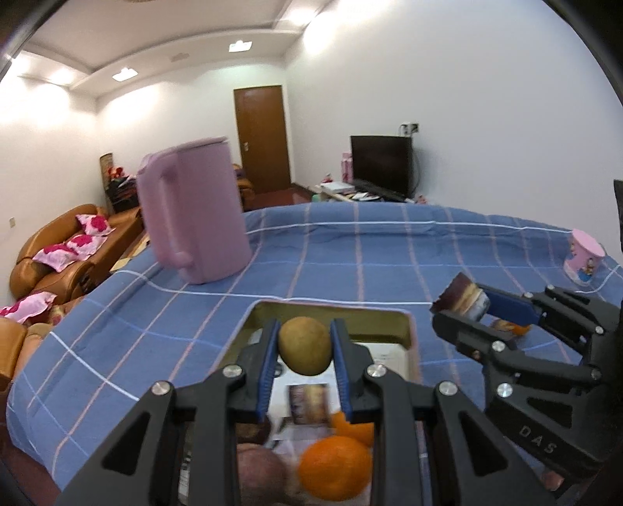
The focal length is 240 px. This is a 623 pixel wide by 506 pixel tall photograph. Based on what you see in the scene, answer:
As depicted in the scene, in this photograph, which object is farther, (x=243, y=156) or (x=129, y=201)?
(x=243, y=156)

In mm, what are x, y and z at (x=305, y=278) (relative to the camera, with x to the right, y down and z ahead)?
(1, 17, 339)

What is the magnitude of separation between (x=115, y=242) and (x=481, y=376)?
2.741 m

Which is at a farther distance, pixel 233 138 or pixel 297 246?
pixel 233 138

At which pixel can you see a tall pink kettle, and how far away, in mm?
[195,210], 301 mm

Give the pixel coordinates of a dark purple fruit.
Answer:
(261,471)

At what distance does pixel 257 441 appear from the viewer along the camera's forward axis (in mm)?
131

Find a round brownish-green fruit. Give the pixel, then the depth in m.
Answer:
(305, 346), 0.100 m

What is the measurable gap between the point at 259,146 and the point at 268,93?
3.501 ft

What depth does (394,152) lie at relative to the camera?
1491 mm

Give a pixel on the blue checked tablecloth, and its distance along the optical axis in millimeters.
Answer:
[351,253], 382 millimeters

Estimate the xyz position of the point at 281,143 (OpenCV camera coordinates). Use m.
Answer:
(-0.434, -2.265, 3.972)

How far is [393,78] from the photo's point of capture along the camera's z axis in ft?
4.339

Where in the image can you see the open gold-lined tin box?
(409, 323)

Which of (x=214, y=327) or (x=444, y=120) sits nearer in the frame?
(x=214, y=327)

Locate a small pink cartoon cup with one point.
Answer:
(584, 261)

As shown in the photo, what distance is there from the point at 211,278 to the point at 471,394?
36.7 centimetres

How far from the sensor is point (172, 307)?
297mm

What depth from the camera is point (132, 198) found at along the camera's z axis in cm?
289.8

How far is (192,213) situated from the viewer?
0.987 ft

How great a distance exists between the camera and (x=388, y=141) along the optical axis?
4.921 ft

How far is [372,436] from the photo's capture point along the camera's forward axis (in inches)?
4.77

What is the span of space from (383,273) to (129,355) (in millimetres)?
360
